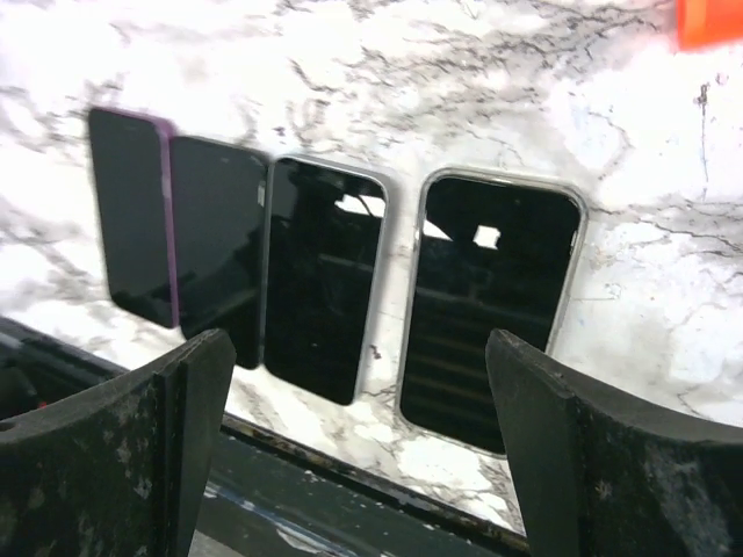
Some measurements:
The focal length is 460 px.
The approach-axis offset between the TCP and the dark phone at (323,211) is 10.5cm.
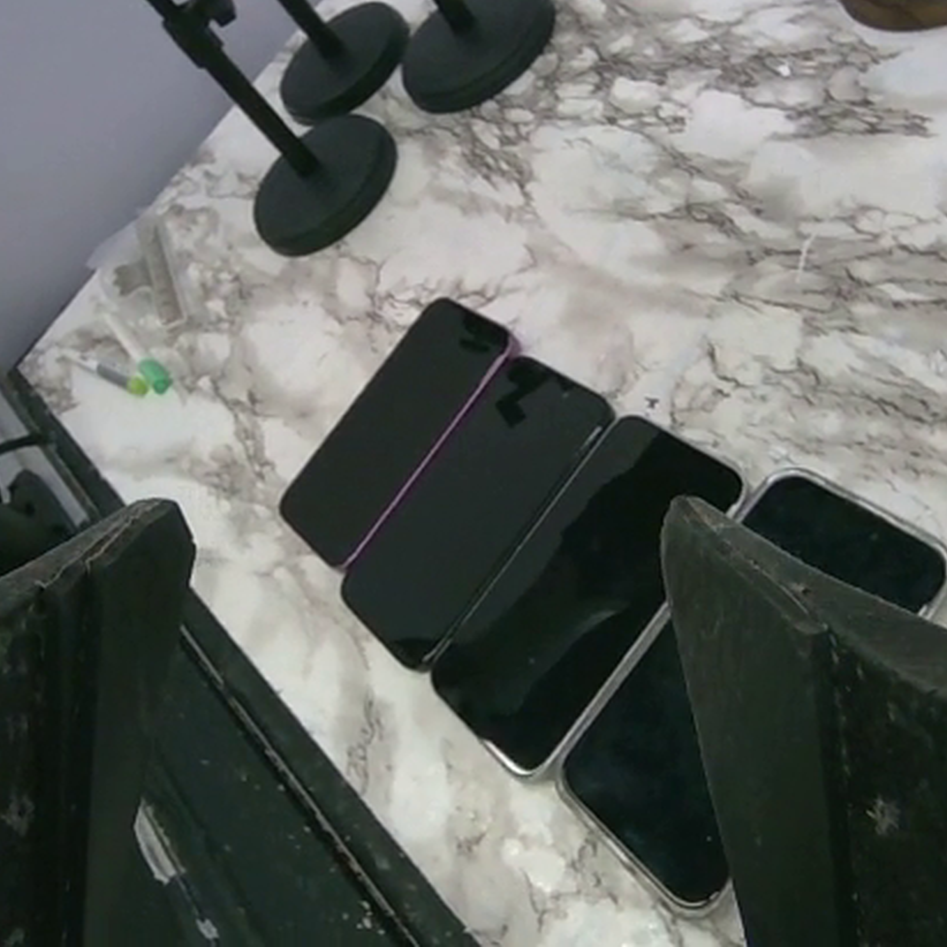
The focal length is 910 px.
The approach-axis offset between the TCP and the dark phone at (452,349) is 24.2cm.
